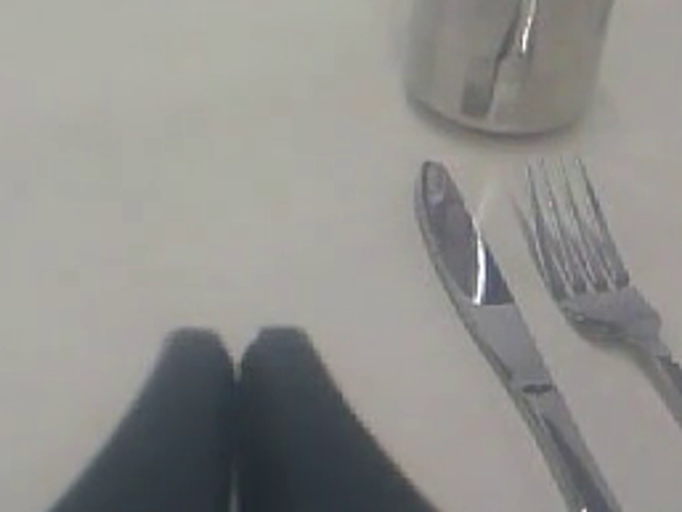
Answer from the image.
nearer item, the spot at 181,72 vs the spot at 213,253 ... The spot at 213,253.
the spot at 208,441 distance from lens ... 9.5cm.
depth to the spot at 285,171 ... 44.1cm.
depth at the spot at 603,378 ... 37.5cm.
